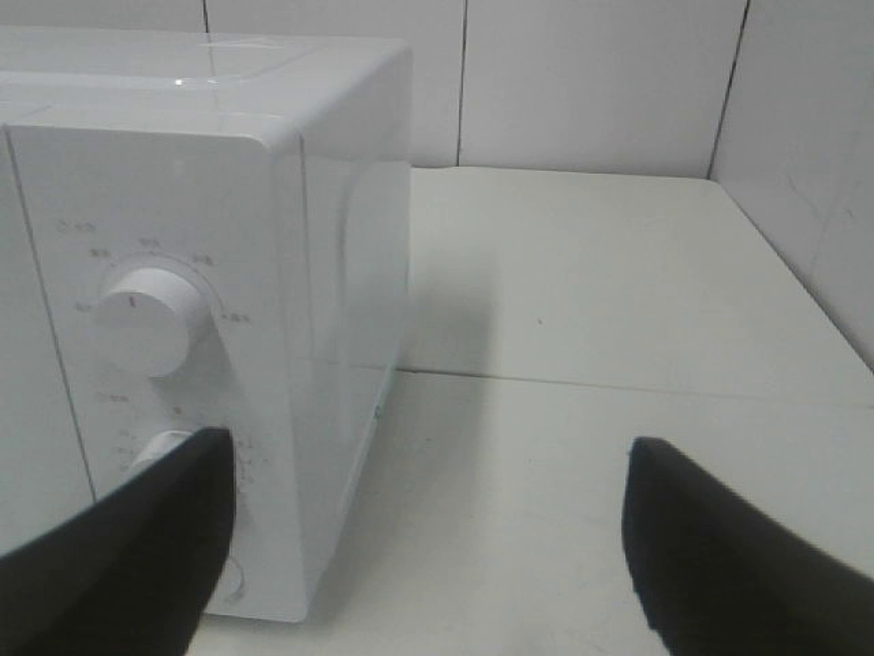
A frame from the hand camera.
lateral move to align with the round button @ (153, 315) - left: 0.098 m
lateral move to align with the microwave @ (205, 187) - left: 0.077 m
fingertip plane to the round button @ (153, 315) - 0.125 m
